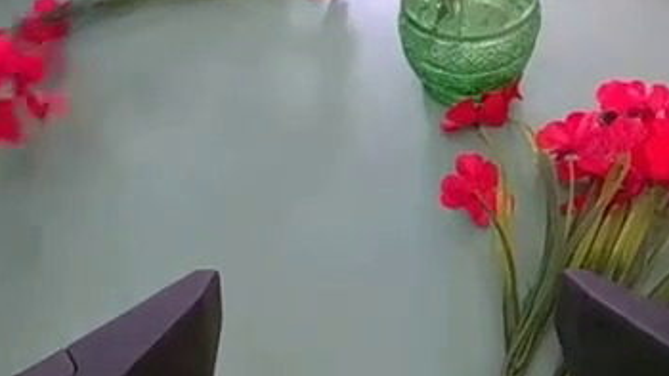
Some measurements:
the point at [501, 149]/the point at [618, 333] farther from lens - the point at [501, 149]
the point at [195, 331] distance from the point at [501, 149] - 26.8 centimetres
real distance the point at [455, 186] to the point at [308, 369] - 11.6 centimetres
distance from the point at [618, 333] to the point at [541, 58] - 30.7 centimetres
